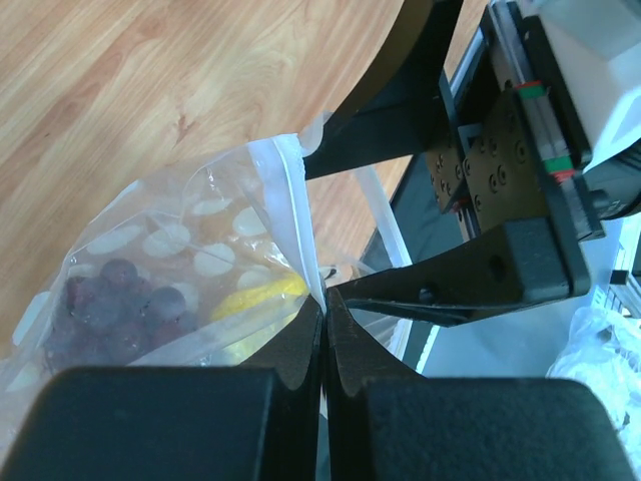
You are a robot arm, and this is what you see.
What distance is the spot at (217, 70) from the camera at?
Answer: Maybe 12.4 inches.
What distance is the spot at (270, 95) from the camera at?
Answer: Maybe 13.4 inches.
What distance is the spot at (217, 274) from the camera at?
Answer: Maybe 12.1 inches.
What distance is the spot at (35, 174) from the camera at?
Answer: Maybe 9.8 inches.
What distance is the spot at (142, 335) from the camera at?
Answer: Maybe 10.8 inches.
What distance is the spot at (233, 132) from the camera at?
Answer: Maybe 12.7 inches.
